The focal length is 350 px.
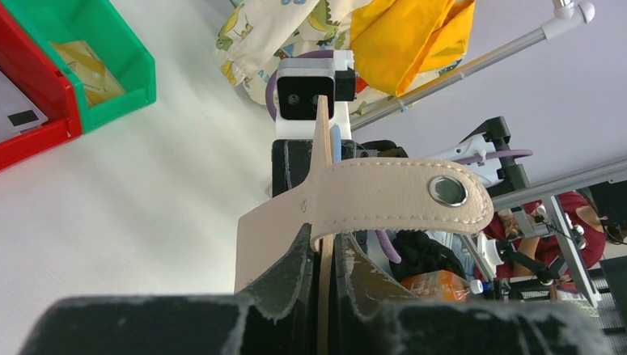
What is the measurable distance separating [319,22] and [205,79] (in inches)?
10.42

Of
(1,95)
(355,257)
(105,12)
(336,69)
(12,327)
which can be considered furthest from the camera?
(105,12)

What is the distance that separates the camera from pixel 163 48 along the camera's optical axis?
605 mm

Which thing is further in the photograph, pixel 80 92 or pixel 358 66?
pixel 358 66

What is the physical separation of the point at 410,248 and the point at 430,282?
11.4cm

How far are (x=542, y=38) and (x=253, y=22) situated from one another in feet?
1.395

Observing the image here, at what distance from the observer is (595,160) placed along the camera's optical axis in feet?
2.466

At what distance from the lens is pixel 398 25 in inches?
20.43

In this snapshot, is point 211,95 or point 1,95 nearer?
point 1,95

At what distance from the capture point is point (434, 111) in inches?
32.82

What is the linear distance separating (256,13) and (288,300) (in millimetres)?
498

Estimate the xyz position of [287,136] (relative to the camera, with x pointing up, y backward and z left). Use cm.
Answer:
(3.1, -27.0, 2.0)

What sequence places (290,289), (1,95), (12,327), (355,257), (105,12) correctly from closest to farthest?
(290,289), (355,257), (12,327), (1,95), (105,12)

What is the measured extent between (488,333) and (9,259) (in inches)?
18.50

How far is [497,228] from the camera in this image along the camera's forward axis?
164.5cm

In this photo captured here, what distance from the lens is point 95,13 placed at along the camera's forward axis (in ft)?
1.556

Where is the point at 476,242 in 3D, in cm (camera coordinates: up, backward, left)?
(-28.6, -150.4, -71.8)

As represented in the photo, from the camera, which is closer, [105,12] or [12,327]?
[12,327]

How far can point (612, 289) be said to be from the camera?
11.818 feet

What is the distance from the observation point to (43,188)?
0.407 m

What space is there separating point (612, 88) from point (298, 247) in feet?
2.800

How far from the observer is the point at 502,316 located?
32 mm

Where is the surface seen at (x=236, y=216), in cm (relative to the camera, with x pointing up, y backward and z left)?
(-6.6, -59.9, 12.9)
